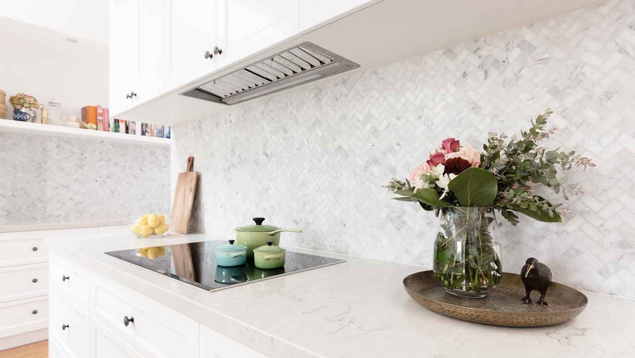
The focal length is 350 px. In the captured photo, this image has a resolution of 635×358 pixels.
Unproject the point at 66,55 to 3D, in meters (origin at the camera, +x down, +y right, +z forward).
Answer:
(-1.23, -2.48, 3.45)

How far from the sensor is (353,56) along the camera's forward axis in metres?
1.16

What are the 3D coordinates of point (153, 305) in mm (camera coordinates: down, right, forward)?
(342, -445, 947)

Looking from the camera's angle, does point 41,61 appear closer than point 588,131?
No

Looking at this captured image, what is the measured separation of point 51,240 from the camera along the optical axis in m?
1.74

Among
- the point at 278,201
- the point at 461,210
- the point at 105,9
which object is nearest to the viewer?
the point at 461,210

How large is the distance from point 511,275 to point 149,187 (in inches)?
161

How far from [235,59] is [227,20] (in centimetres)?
17

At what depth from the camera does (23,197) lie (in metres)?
3.19

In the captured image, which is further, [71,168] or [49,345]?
[71,168]

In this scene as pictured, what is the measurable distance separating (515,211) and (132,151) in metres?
4.06

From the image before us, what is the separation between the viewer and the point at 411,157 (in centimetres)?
113

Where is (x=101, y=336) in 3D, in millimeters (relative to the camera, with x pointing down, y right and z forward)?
(548, -754, 1215)

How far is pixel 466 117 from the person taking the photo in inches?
40.1

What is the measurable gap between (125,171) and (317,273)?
11.7 feet

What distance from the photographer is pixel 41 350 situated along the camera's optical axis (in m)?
2.68

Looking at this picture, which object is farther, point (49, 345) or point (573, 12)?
point (49, 345)

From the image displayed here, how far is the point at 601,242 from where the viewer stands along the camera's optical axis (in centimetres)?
81

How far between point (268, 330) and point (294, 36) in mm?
749

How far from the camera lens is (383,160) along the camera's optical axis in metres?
1.21

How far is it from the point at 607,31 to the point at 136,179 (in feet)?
13.8

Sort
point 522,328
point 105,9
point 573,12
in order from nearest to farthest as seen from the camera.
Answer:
point 522,328 < point 573,12 < point 105,9

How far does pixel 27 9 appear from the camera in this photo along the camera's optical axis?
2.71 meters
